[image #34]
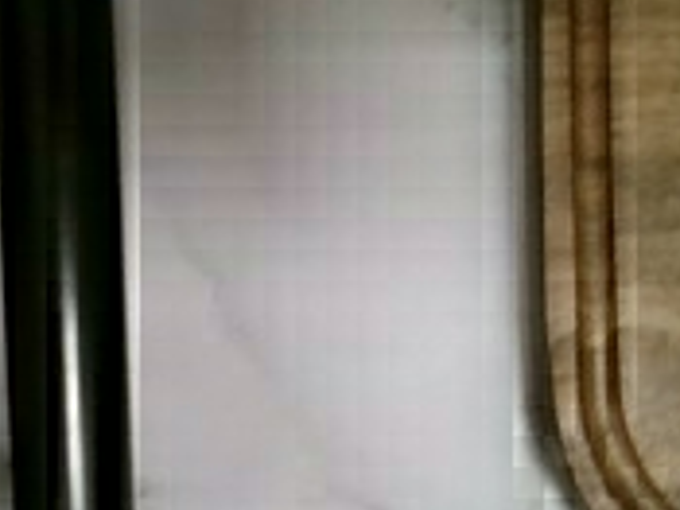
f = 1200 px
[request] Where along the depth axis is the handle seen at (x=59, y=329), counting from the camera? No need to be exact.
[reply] 195 millimeters
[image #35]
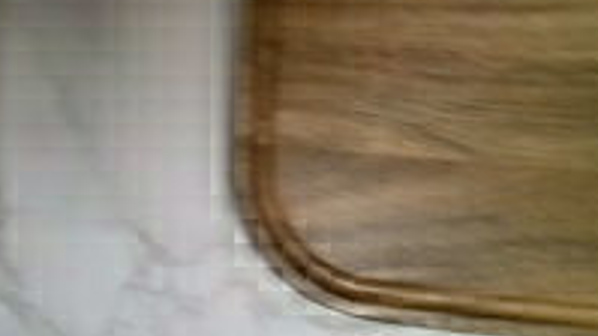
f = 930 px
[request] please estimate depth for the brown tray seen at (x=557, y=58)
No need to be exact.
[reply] 367 millimeters
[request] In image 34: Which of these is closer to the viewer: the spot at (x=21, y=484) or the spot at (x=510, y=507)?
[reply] the spot at (x=21, y=484)
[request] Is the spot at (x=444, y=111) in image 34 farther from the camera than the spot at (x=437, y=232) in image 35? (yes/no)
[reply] no
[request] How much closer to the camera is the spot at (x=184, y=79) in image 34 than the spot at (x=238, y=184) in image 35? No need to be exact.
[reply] 75 millimeters
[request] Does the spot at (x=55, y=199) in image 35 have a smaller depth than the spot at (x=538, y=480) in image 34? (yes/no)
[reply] no
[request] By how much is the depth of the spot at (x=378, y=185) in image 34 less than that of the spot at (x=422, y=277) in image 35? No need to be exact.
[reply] 77 millimeters
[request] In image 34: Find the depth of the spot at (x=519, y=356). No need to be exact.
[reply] 288 millimeters
